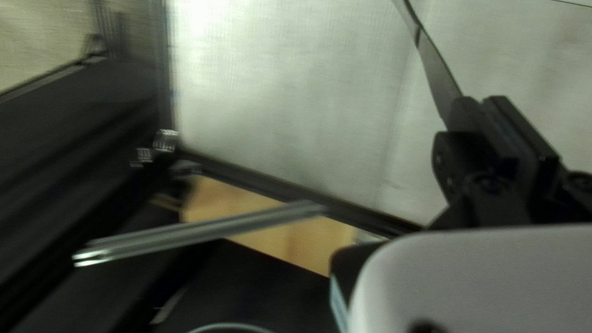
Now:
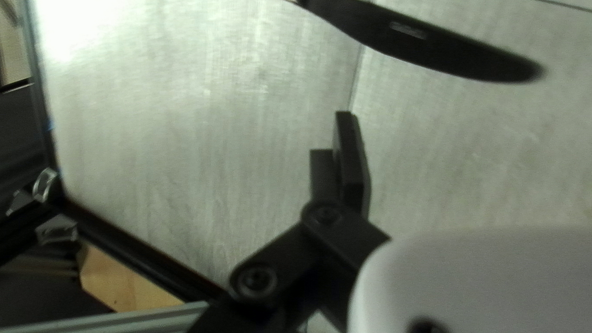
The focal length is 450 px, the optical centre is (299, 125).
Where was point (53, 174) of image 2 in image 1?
[172, 133]
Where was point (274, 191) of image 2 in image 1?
[358, 112]
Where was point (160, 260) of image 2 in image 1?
[264, 178]
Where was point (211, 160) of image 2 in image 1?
[312, 99]
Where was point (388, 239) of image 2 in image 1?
on the gripper
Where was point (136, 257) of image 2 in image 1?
[247, 179]
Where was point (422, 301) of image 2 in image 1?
on the gripper
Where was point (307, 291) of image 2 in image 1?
on the gripper
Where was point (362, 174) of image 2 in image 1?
on the gripper
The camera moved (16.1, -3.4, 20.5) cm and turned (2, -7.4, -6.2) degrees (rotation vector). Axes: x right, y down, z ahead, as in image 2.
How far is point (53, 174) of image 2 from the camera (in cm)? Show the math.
In image 1: (172, 133)
Lens distortion: small
With the camera's turn undone = (172, 133) rotated by (-2, 7.4, 6.2) degrees = (232, 138)
Disparity in x = 232 - 53 = 179 px
Pixels from centre = 232 - 299 = -67 px
Depth = (focal length * move right - pixels from centre * move ahead) / disparity = (450 * 16.1 - (-67) * 20.5) / 179 = (7245 - (-1373.5)) / 179 = 8618.5 / 179 = 48.1 cm
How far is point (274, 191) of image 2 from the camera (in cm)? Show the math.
In image 1: (358, 112)
Lens distortion: small
With the camera's turn undone = (358, 112) rotated by (-2, 7.4, 6.2) degrees = (419, 137)
Disparity in x = 419 - 274 = 145 px
Pixels from centre = 419 - 299 = 120 px
Depth = (focal length * move right - pixels from centre * move ahead) / disparity = (450 * 16.1 - 120 * 20.5) / 145 = (7245 - 2460) / 145 = 4785 / 145 = 33.0 cm
